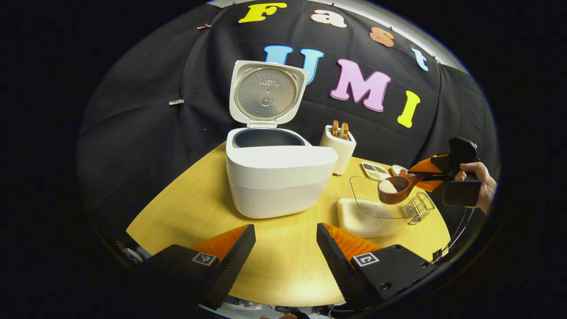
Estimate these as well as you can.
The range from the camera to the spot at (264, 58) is 57.9 cm.
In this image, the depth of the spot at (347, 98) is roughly 65.7 cm.
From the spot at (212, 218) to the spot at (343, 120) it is 79.2 cm.
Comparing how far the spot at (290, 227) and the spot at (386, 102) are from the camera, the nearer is the spot at (290, 227).
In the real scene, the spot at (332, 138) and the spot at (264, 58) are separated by 62.9 cm, point to point.
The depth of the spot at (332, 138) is 48.0 cm.
